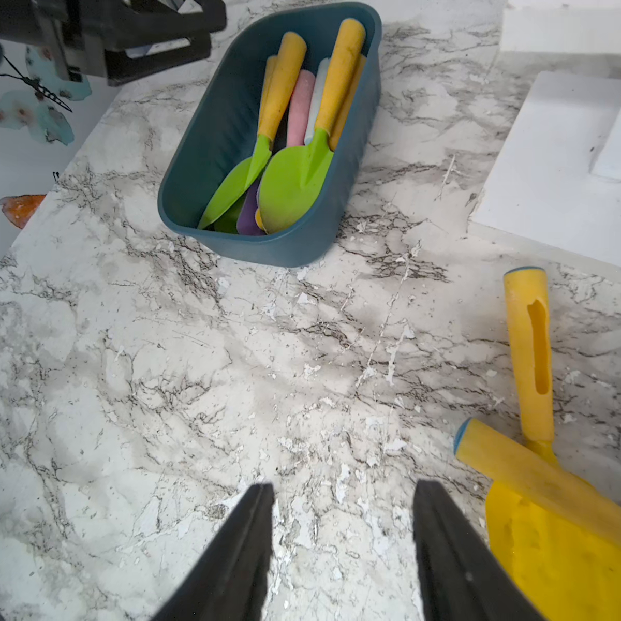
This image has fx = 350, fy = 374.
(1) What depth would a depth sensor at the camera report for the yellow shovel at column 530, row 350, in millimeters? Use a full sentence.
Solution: From the lens, the yellow shovel at column 530, row 350 is about 215 millimeters away.
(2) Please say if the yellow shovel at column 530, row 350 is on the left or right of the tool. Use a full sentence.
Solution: To reach the yellow shovel at column 530, row 350, the hand has to go right.
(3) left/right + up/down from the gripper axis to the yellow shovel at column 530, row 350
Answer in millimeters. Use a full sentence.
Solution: To center the yellow shovel at column 530, row 350 on the tool axis, the gripper moves 119 millimeters to the right and 30 millimeters down.
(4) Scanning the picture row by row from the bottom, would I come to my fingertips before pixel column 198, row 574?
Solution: No.
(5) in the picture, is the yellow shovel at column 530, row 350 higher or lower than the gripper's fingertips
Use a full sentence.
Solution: The yellow shovel at column 530, row 350 is higher in the picture.
